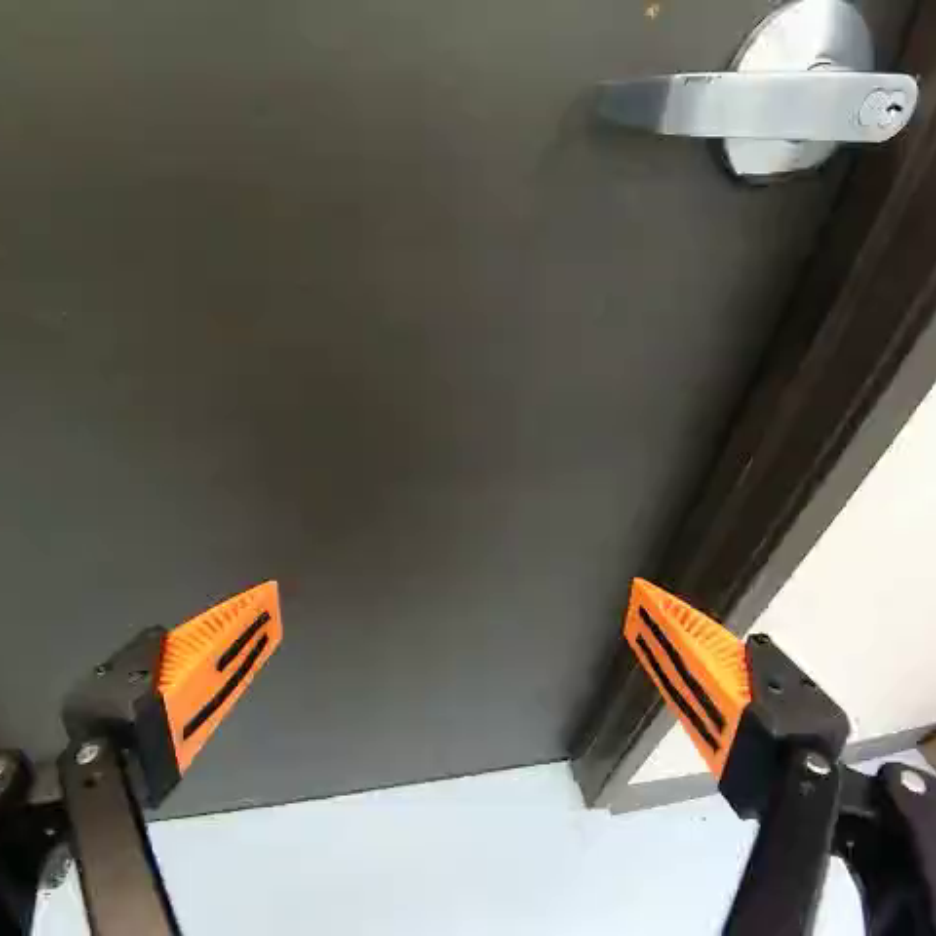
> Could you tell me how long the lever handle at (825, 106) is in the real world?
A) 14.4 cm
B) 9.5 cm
A
